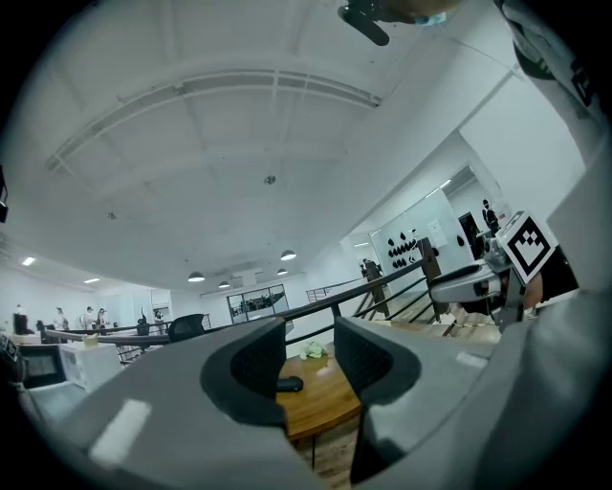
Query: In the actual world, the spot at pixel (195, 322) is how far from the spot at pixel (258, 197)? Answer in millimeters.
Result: Roughly 3141 millimeters in a straight line.
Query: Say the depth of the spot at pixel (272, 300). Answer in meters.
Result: The depth is 6.02 meters.
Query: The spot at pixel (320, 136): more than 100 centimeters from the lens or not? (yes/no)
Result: Yes.
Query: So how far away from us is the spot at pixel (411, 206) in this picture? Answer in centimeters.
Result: I'd estimate 349 centimeters.
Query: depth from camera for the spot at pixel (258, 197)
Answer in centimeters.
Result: About 327 centimeters from the camera.
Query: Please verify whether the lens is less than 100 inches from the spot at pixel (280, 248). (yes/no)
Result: No.
